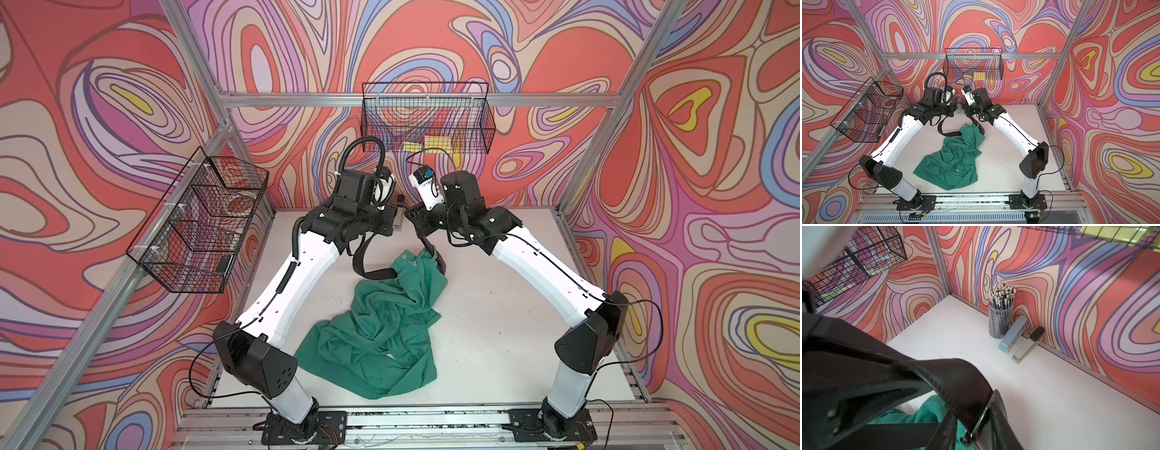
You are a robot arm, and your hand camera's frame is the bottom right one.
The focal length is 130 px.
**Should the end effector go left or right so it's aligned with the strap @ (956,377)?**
left

